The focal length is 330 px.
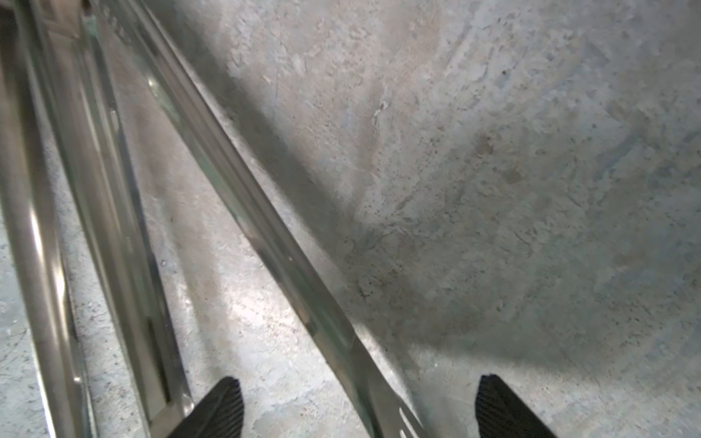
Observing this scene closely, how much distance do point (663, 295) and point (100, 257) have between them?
205 millimetres

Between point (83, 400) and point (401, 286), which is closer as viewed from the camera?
point (401, 286)

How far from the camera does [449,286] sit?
0.404ft

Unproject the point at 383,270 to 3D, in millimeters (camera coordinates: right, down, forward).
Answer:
(13, 18, 124)

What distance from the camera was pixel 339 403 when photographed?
13.4cm

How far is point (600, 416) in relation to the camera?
0.125m

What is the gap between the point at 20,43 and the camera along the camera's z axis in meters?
0.119

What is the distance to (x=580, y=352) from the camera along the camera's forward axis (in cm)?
12.2

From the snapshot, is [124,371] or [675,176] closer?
[675,176]

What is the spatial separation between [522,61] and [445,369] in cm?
10.7

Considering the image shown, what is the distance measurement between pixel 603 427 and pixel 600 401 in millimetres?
10

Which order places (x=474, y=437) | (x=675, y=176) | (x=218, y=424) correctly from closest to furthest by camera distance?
(x=218, y=424) < (x=675, y=176) < (x=474, y=437)

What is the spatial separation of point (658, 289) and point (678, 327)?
1.5cm

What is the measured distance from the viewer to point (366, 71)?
11.5cm

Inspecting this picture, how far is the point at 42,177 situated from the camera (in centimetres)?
13.1

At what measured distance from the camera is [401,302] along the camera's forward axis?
0.126 metres

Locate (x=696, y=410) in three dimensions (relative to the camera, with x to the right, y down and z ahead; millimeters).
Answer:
(125, 65, 121)

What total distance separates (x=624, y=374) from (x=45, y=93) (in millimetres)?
231

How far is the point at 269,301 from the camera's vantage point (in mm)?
131

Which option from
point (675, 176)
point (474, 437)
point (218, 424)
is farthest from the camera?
point (474, 437)

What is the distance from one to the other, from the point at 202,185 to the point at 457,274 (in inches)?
3.96

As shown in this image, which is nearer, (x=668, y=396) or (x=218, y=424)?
(x=218, y=424)

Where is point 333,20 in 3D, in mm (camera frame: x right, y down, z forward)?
(-6, -65, 113)
